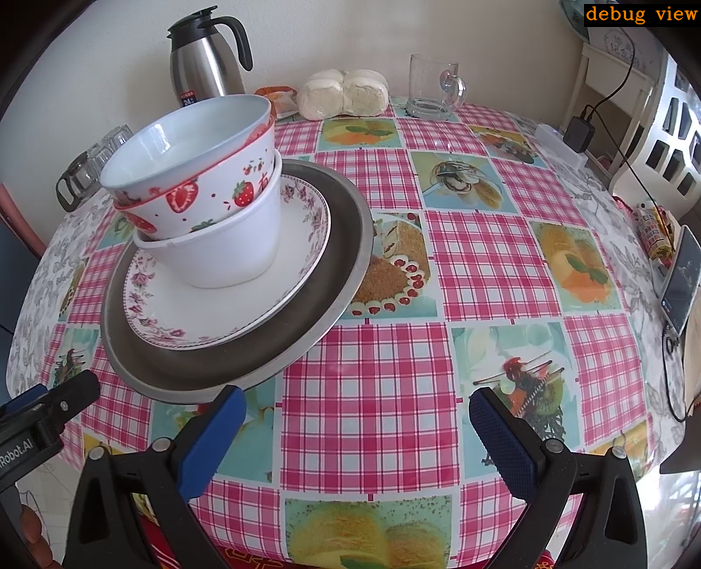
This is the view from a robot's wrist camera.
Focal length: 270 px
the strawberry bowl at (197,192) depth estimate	0.104 meters
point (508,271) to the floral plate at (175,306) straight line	0.289 meters
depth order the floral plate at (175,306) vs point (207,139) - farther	the floral plate at (175,306)
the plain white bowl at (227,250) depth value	0.144 meters
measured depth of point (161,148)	0.130 meters
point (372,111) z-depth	0.359 meters
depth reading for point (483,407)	0.090 meters
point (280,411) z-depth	0.177 meters
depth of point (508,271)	0.223 meters
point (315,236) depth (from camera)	0.191 meters
